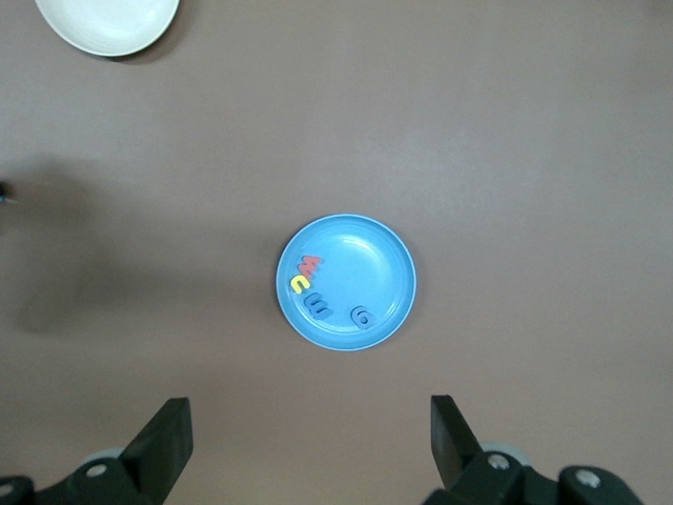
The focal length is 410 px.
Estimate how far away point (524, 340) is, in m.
0.60
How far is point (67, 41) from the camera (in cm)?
54.3
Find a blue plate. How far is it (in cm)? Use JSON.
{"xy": [347, 273], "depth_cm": 59.2}
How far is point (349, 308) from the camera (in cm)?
59.7
